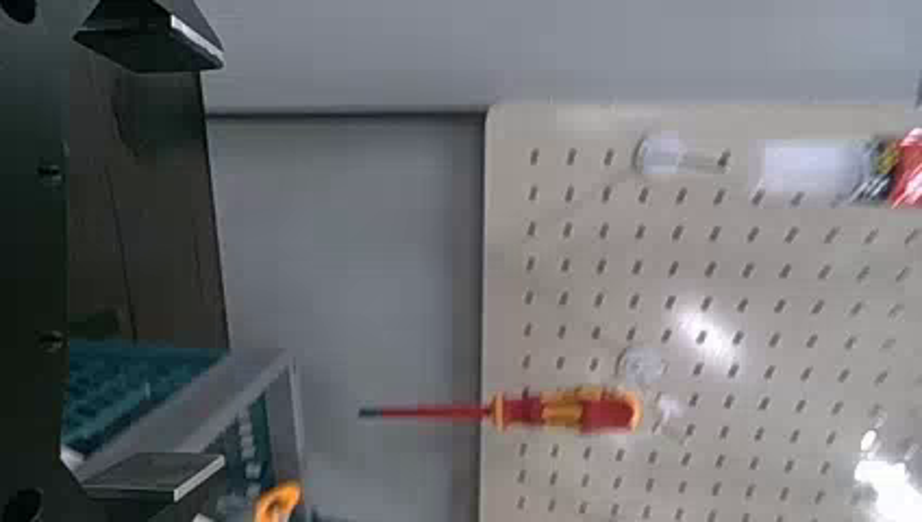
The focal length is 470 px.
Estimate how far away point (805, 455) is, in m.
0.41
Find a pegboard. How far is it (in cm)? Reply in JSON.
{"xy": [696, 262], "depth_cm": 37.9}
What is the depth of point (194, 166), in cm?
42.0
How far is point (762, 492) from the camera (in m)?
0.42
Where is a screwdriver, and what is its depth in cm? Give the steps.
Pixel: (555, 409)
Edge pixels: (362, 409), (640, 409)
Apparent size = 640 − 362 = 278 px
Physical size ≈ 19.8 cm
Distance from the camera = focal length × physical size ÷ apparent size = 470 × 19.8 ÷ 278 = 33.5 cm
